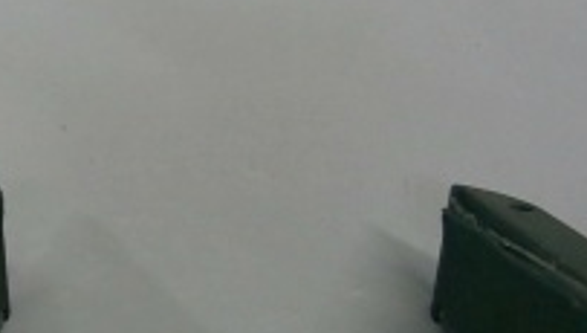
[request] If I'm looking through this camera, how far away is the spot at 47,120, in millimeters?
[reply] 124 millimeters.
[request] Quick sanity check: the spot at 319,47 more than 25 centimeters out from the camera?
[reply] Nope.
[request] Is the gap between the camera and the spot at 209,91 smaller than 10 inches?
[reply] Yep.
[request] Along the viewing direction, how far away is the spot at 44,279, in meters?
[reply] It's about 0.108 meters away.
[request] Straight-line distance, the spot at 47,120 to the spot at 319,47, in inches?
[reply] That's roughly 2.5 inches.
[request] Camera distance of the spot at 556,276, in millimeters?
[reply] About 77 millimeters.
